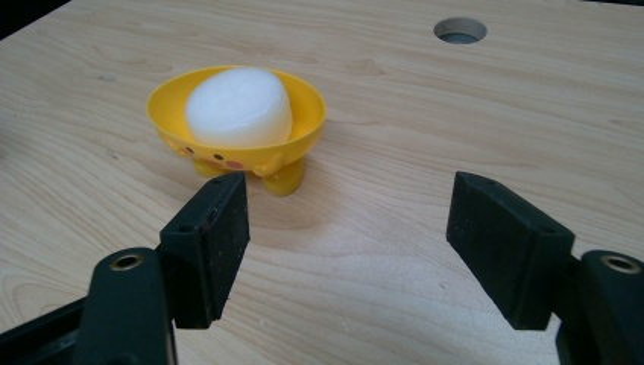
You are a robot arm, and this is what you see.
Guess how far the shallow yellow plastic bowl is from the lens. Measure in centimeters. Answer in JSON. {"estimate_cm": 19.4}
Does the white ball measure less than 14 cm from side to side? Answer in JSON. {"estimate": true}
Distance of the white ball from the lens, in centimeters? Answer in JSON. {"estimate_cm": 19.4}
